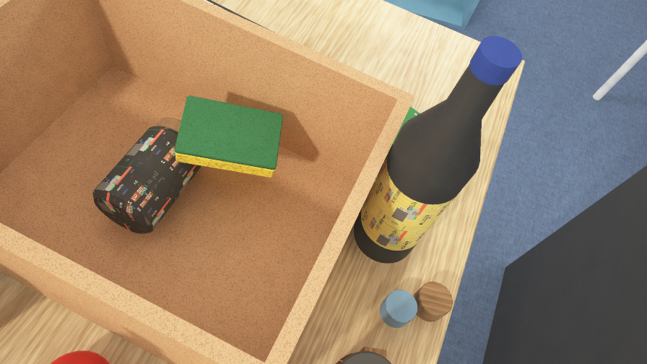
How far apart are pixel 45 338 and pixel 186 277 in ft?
0.47

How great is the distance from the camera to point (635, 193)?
2.771ft

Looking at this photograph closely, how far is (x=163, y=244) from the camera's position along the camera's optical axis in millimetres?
519

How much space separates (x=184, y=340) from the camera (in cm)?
31.6

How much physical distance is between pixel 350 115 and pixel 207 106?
15.5cm

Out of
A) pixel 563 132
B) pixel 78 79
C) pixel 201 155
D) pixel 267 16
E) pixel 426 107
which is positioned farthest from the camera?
pixel 563 132

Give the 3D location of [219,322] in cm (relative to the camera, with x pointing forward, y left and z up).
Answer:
(48.6, 10.9, -14.6)

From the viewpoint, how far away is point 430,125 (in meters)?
0.38

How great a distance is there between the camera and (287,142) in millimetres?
597

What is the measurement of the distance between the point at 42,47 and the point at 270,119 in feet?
0.85

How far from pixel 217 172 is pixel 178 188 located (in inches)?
2.91

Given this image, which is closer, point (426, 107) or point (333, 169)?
point (333, 169)

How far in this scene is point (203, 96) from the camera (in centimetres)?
59.7

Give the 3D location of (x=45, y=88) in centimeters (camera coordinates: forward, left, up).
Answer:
(53.9, 32.1, 10.8)

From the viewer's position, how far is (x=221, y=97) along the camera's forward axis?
58.2cm

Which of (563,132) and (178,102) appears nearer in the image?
(178,102)

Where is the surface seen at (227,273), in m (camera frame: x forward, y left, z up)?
(0.514, 0.105, -0.101)

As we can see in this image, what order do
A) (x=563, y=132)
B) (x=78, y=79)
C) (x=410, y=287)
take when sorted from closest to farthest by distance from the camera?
(x=410, y=287)
(x=78, y=79)
(x=563, y=132)

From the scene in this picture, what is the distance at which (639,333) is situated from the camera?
67.2 cm

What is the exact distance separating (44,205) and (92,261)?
0.295 ft

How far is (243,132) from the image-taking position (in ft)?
1.65

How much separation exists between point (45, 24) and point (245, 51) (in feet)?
0.71
